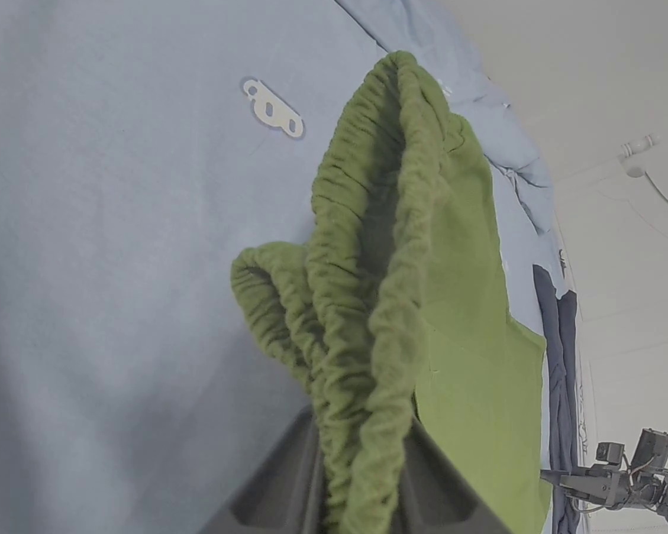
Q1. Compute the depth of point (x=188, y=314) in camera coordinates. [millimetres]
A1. Around 117 mm

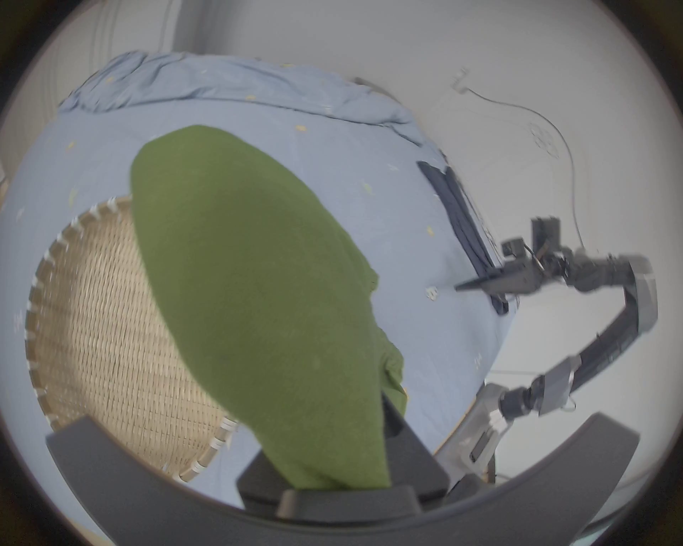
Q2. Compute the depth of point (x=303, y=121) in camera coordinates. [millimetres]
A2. Around 409 mm

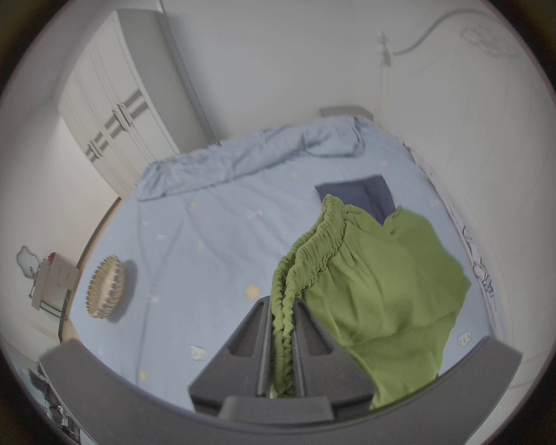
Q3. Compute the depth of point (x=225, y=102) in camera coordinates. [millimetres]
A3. Around 1138 mm

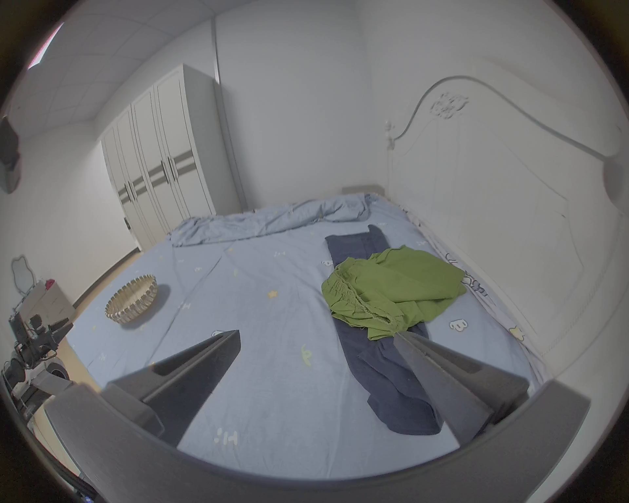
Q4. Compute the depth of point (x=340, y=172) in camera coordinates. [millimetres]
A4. Around 1663 mm

